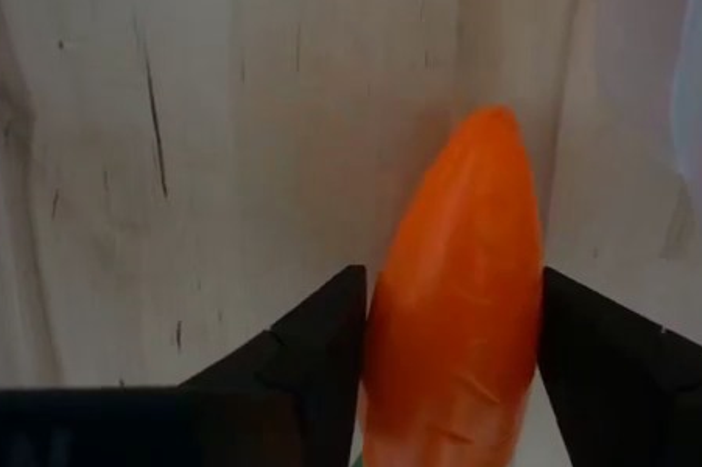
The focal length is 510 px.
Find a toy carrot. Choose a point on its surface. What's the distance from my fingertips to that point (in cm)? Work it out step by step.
Where the fingertips would meet: at (450, 295), depth ~ 11.0 cm
Toy carrot: at (456, 301), depth ~ 8.4 cm
Ahead = object depth - fingertip depth = 8.4 - 11.0 = -2.6 cm
Right of the fingertips ~ -0.1 cm
Down from the fingertips ~ -0.3 cm
Straight-line distance = sqrt(ahead**2 + right**2 + down**2) = sqrt((-2.6)**2 + (-0.1)**2 + (-0.3)**2) = 2.6 cm
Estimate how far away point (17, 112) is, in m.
0.089
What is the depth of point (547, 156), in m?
0.104
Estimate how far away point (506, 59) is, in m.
0.097
